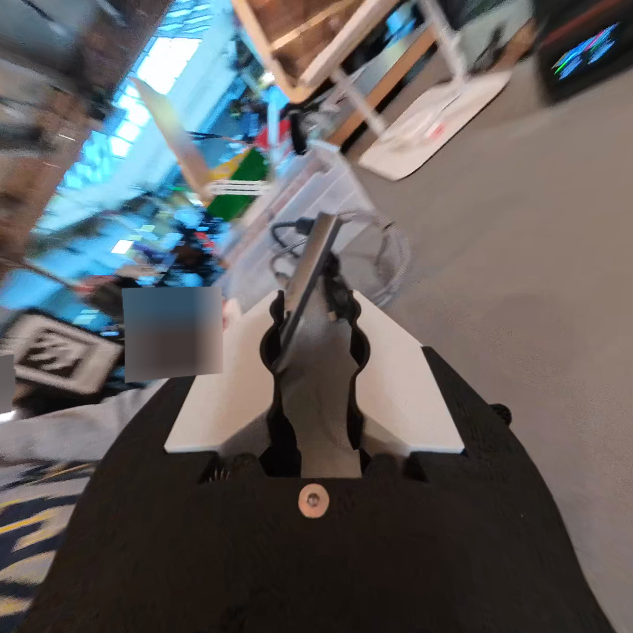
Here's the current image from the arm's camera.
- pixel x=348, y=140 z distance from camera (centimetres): 65.2
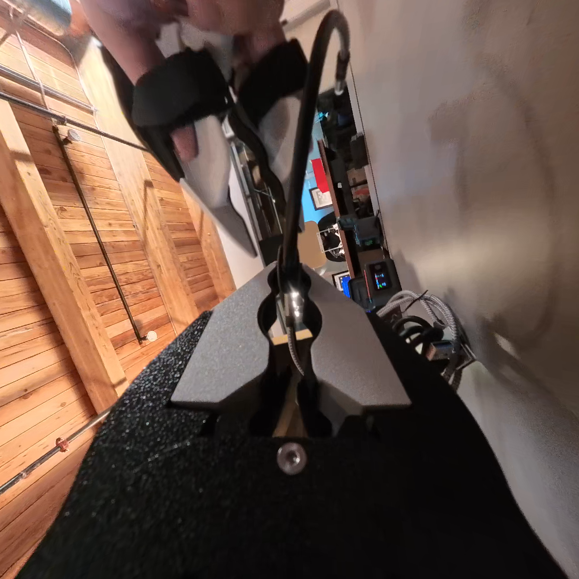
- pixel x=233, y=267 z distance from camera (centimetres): 437.7
